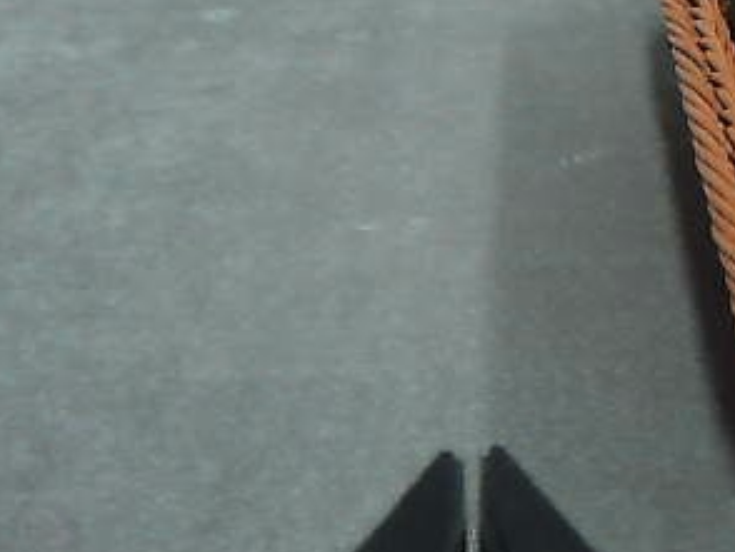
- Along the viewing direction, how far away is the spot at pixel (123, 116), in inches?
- 18.1 inches.
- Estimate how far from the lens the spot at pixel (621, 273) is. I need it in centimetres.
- It's about 33.7 centimetres away.
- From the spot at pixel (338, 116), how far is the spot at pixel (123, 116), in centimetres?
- That's roughly 8.7 centimetres.
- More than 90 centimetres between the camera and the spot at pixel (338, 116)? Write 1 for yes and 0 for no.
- 0
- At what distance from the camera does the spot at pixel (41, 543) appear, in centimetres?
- Looks like 28.2 centimetres.
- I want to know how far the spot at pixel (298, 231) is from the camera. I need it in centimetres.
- Depth: 37.7 centimetres.
